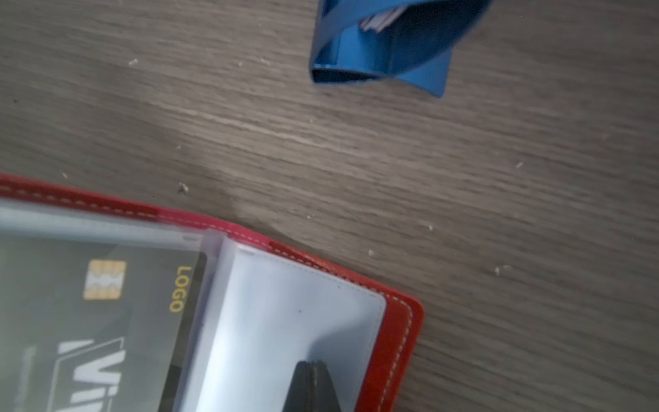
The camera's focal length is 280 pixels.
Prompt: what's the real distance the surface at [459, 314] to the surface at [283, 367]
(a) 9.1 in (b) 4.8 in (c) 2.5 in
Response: (c) 2.5 in

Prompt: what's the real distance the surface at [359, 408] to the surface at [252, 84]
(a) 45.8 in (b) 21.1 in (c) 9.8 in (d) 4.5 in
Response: (d) 4.5 in

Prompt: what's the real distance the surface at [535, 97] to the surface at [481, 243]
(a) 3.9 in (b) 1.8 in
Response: (b) 1.8 in

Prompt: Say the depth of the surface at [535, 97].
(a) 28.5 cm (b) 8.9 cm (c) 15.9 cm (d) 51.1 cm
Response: (b) 8.9 cm

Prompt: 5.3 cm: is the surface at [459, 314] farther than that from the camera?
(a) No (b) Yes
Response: (b) Yes

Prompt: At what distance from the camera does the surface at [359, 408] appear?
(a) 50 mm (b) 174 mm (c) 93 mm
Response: (c) 93 mm

